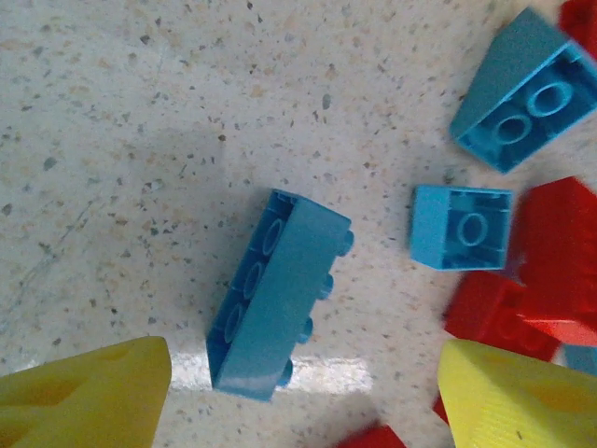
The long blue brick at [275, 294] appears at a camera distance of 10.8 centimeters.
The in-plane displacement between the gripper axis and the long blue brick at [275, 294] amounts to 0.8 centimeters to the left and 0.5 centimeters up.
